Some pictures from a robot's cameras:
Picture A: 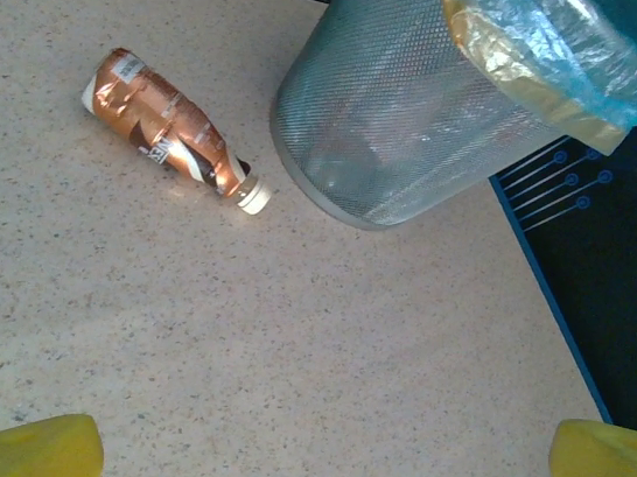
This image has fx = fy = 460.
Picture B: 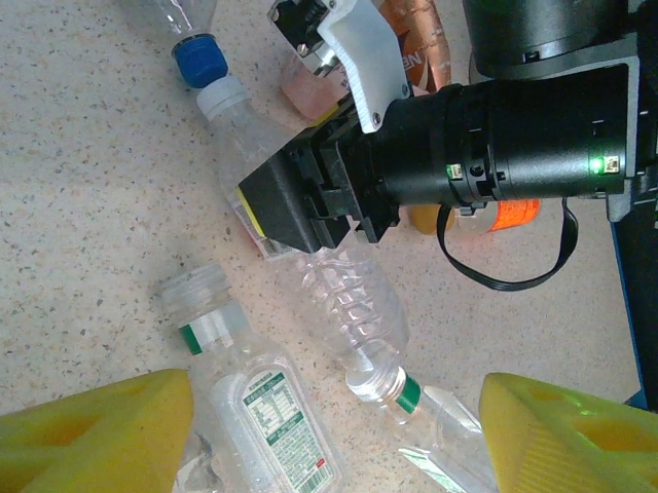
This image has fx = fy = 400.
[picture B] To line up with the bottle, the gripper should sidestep right.
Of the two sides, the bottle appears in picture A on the left.
